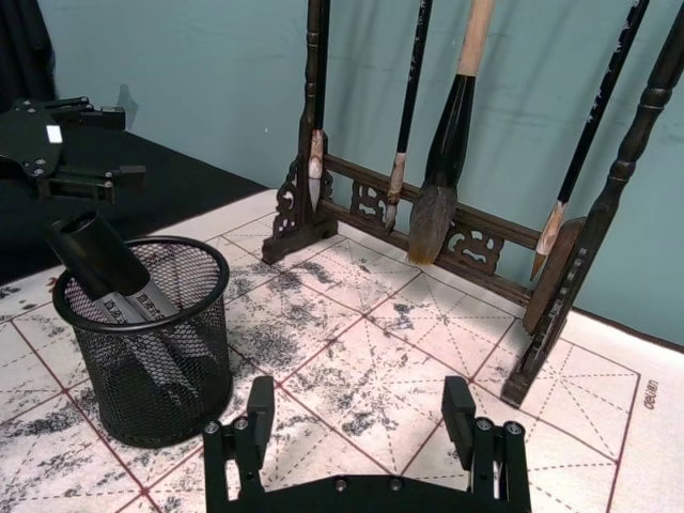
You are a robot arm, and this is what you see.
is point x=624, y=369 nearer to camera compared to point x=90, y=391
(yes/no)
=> no
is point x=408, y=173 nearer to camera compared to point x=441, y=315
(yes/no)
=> no
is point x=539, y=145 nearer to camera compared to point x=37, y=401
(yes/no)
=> no
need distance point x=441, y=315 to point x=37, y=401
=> My estimate is 0.306 m.
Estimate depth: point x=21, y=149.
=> That's 0.290 m.
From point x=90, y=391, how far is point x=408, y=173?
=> Around 0.350 m.
